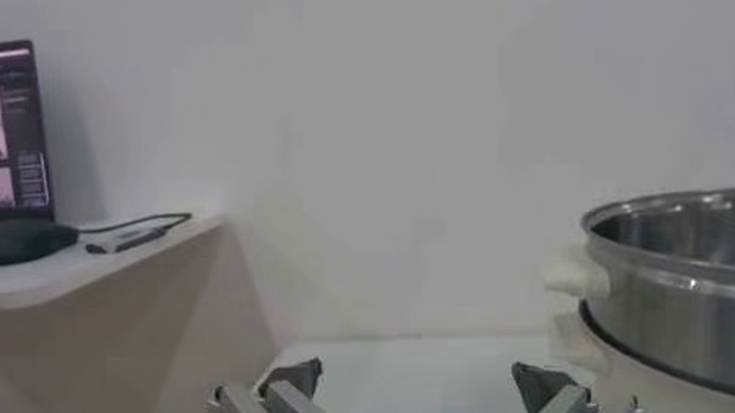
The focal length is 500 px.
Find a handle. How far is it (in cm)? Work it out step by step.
Location: (575, 276)
Edge pixels: (541, 272), (605, 272)
Size in the image = 605 - 541 = 64 px
Actual size ~ 4.5 cm
Distance = focal length * actual size / size in the image = 500 * 4.5 / 64 = 35.2 cm
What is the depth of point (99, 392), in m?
0.837
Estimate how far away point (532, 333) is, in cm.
71.3
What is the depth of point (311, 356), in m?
0.712
